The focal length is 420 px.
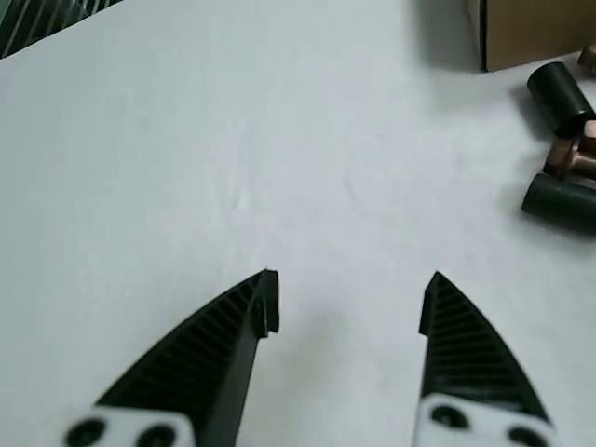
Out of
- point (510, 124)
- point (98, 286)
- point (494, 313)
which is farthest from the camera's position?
point (98, 286)

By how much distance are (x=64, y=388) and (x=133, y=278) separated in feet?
0.218

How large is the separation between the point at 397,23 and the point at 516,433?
253 millimetres

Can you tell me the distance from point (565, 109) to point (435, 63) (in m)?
0.077

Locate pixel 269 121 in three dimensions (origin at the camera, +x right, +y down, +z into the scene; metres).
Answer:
(-0.013, -0.061, 0.263)

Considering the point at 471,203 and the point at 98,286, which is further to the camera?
the point at 98,286

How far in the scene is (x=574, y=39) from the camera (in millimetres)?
202

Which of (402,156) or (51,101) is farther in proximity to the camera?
(51,101)

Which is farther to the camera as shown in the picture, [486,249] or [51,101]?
[51,101]

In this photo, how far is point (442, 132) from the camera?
222mm

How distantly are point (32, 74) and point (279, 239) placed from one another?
0.307 meters

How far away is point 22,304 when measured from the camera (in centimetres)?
26.3

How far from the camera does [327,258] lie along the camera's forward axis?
0.694 ft

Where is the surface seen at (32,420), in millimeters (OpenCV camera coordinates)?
(-138, 107, 225)

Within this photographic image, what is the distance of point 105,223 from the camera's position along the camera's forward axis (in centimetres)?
27.0

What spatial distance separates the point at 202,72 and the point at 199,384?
0.862 ft

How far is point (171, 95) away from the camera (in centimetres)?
30.4

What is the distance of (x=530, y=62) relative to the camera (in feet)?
0.725

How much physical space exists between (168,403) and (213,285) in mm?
146

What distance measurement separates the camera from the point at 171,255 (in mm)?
243

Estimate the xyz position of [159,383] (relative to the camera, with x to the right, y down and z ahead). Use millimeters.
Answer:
(-26, 33, 85)

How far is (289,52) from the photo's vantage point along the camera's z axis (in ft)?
0.935

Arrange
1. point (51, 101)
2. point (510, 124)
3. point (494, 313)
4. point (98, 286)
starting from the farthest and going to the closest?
point (51, 101)
point (98, 286)
point (510, 124)
point (494, 313)
